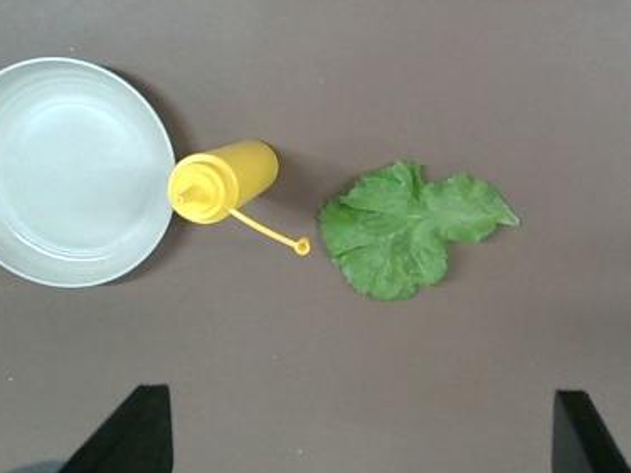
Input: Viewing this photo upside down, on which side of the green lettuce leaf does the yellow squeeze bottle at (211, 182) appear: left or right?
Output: right
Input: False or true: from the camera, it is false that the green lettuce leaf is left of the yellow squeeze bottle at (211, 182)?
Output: true
